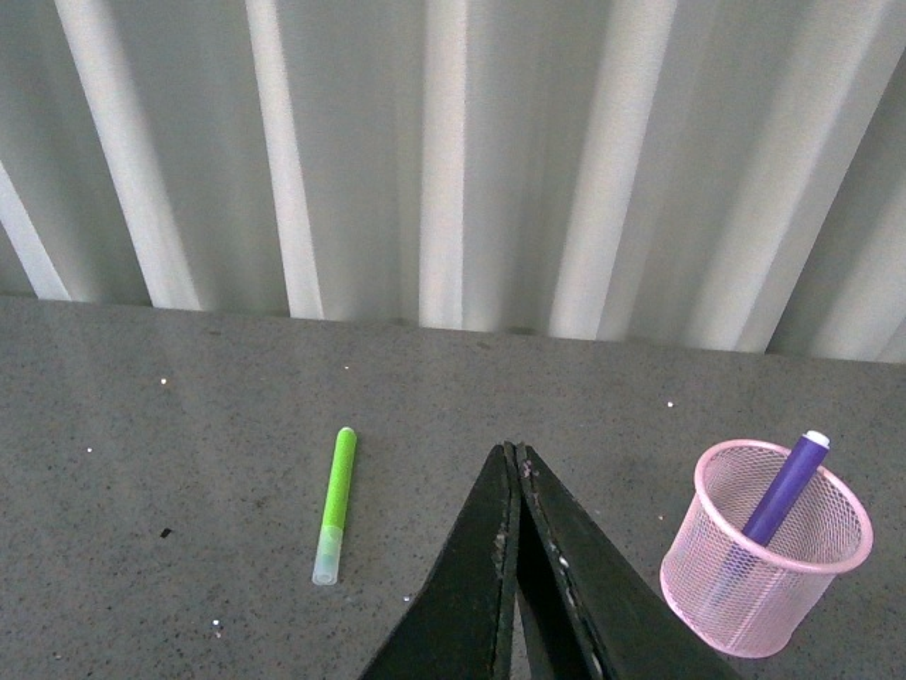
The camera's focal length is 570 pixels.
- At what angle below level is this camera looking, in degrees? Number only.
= 33
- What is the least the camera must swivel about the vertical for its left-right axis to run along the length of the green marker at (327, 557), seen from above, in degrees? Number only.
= 88
